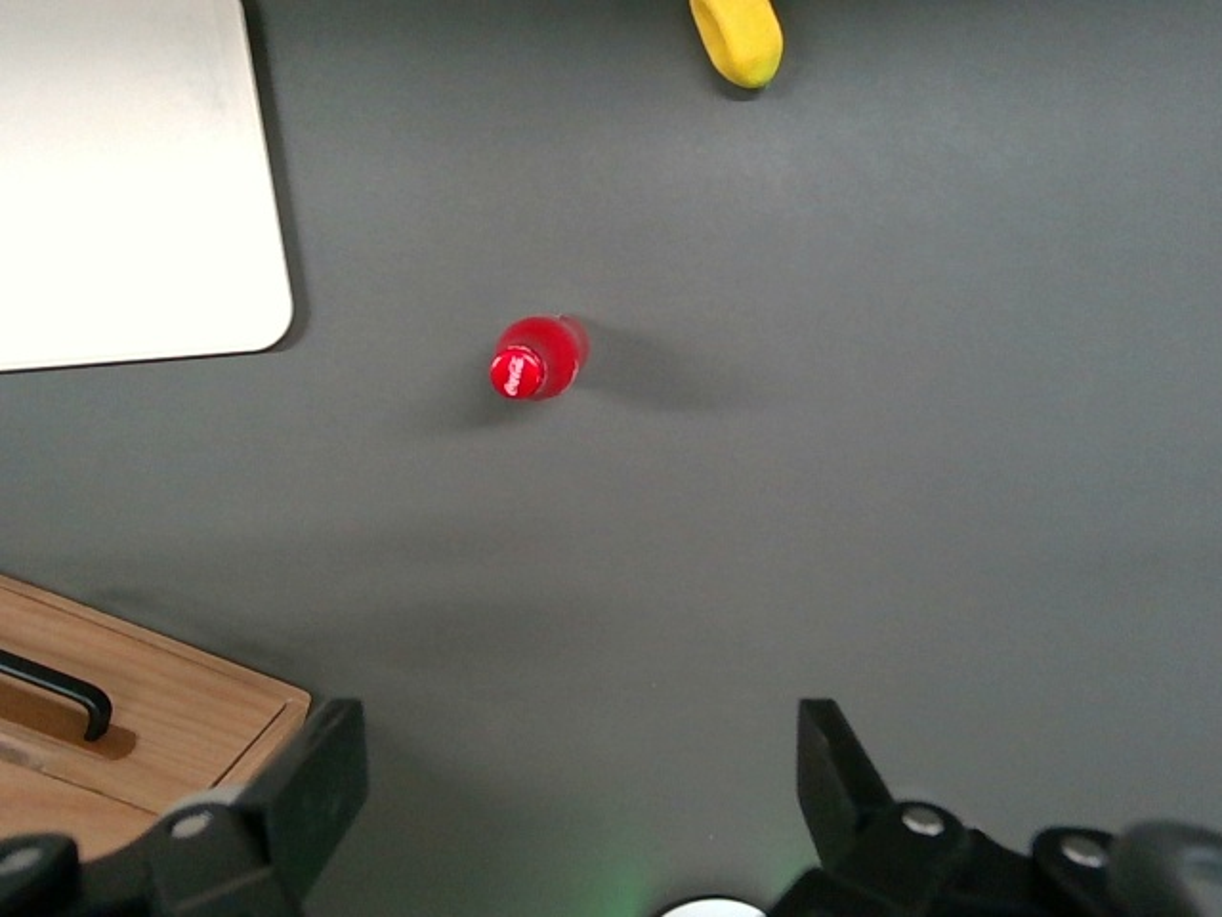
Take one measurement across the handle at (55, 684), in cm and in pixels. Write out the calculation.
True size ≈ 8.1 cm
Edge pixels: (18, 656), (107, 725)
Size in pixels = √((107 - 18)² + (725 - 656)²) = 113 px
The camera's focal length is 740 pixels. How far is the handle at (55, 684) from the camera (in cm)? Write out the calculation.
Distance from the camera = focal length × true size / size in pixels = 740 × 8.1 / 113 = 53.0 cm
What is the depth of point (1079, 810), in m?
0.64
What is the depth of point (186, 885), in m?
0.08
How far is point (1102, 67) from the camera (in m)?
0.52
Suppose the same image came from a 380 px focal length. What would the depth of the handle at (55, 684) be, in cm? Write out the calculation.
Distance from the camera = focal length × true size / size in pixels = 380 × 8.1 / 113 = 27.2 cm
